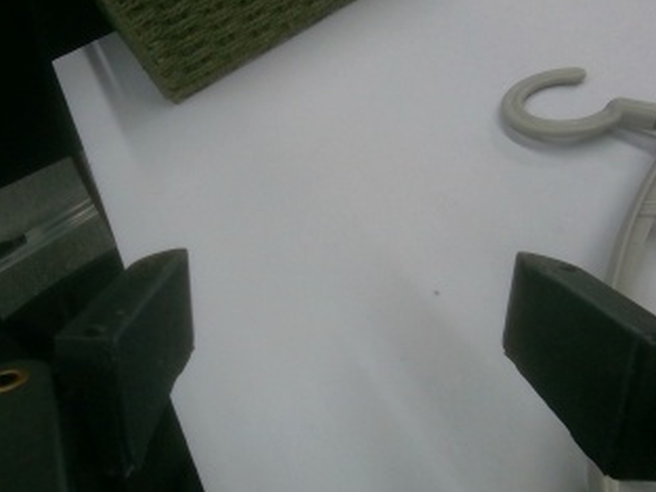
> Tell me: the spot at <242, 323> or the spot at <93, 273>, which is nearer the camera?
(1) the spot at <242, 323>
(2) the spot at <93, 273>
(1)
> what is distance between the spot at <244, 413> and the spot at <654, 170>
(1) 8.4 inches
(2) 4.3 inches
(1)
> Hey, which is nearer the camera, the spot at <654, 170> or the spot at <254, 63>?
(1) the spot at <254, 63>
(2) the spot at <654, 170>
(2)
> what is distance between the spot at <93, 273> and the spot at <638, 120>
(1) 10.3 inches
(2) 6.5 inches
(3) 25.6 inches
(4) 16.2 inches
(4)
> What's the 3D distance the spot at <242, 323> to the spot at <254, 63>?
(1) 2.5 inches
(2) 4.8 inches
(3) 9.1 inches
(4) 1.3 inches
(3)
